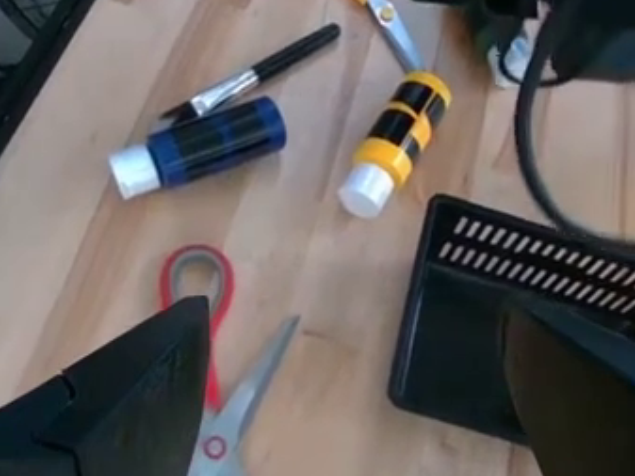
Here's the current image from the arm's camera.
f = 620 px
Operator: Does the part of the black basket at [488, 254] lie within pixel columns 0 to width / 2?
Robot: no
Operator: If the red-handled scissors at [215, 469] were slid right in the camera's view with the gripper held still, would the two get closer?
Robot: yes
